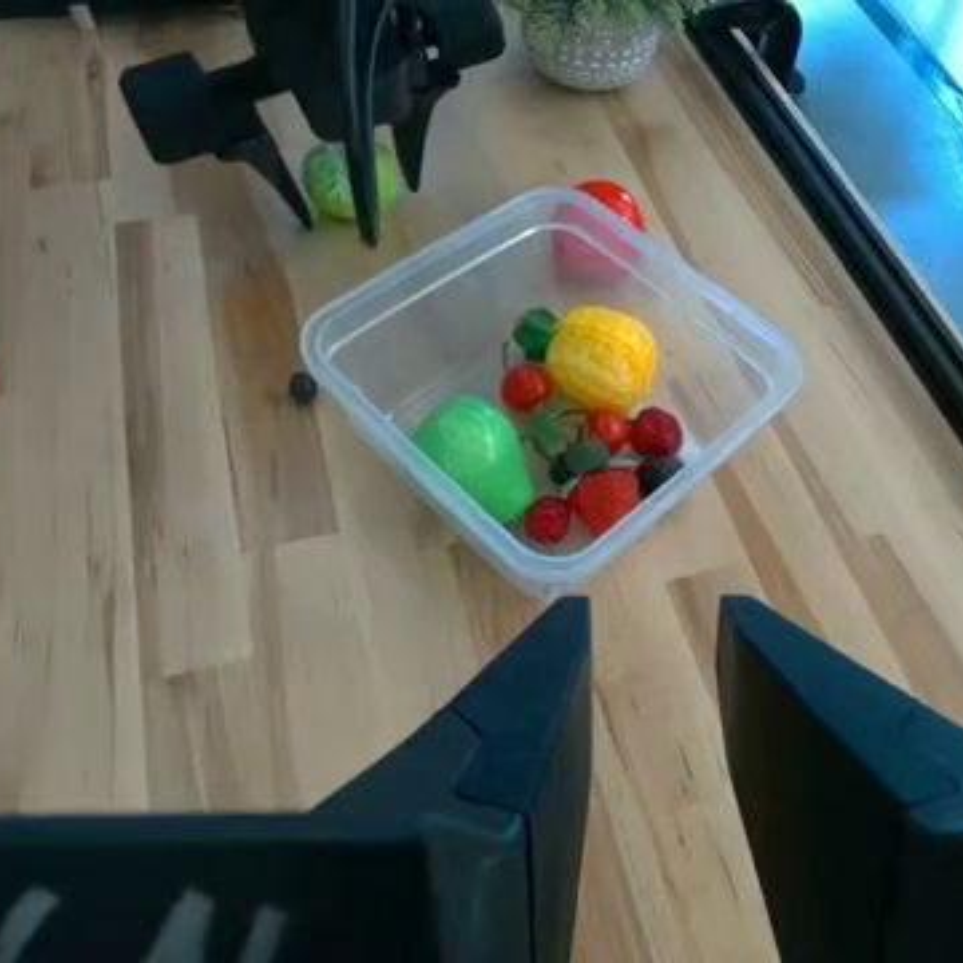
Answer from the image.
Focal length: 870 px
If this picture were rotated 90 degrees counterclockwise, which of the small red round fruit located at x=552, y=512 or the yellow fruit located at x=600, y=359 would be further left? Answer: the yellow fruit
If the robot must leave behind whichever item appears nearer the bottom of the photo, which of the small red round fruit located at x=552, y=512 or the yellow fruit located at x=600, y=359 does it take? Answer: the yellow fruit
